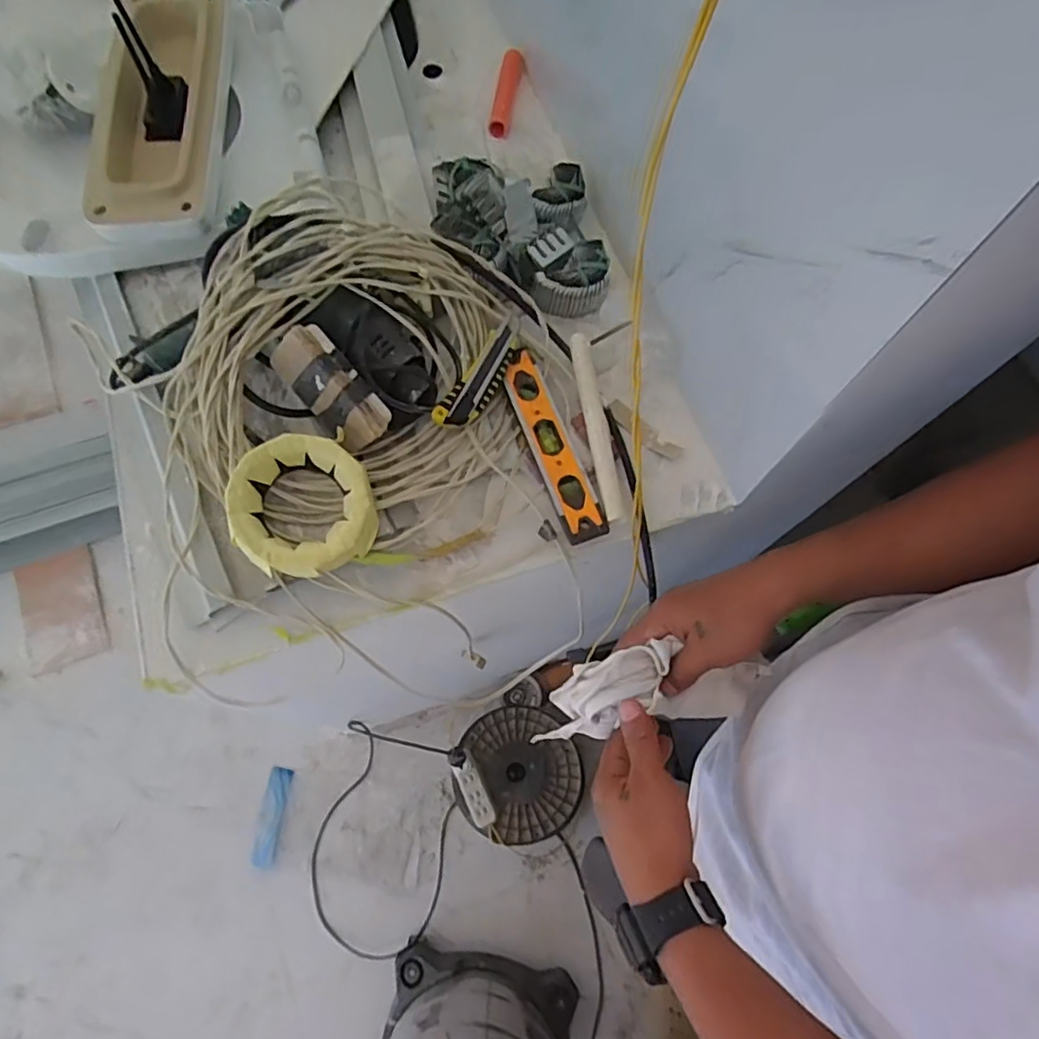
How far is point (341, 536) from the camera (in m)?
0.532
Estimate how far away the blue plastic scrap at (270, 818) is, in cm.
126.9
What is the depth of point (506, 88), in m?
0.789
